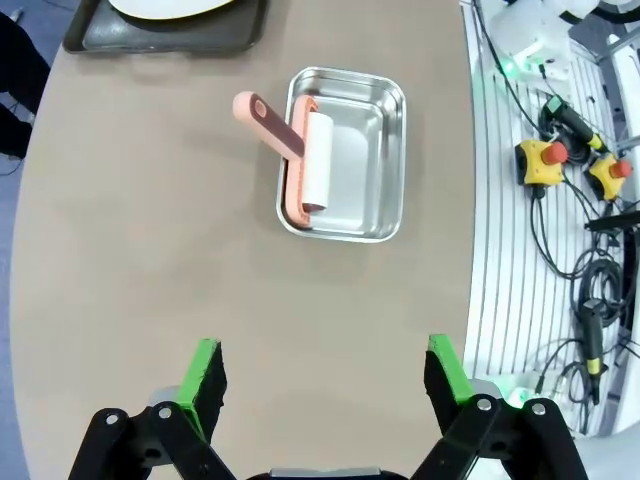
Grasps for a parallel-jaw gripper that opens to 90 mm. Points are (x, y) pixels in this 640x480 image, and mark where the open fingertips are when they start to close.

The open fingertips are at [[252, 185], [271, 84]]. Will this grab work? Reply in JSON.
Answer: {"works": false, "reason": "off_balance"}

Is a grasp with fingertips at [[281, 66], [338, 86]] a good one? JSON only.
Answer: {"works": false, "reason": "finger_hits_object"}

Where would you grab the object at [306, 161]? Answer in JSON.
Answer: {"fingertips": [[278, 109], [339, 124]]}

